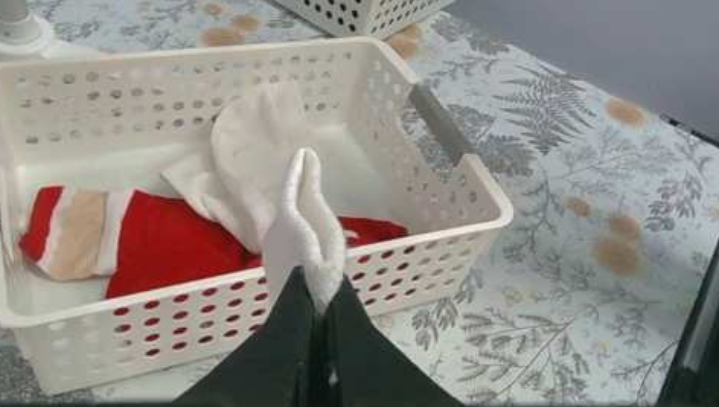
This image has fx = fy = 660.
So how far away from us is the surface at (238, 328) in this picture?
0.372m, roughly.
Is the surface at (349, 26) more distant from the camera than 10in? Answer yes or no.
Yes.
